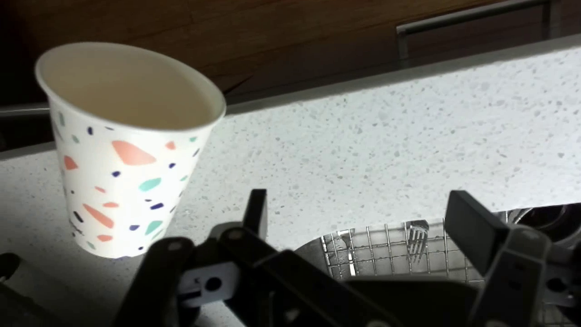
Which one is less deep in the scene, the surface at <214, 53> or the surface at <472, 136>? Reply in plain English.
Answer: It's the surface at <472, 136>.
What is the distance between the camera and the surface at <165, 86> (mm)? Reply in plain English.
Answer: Depth: 179 millimeters.
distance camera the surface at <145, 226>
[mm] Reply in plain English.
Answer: Roughly 188 millimeters.
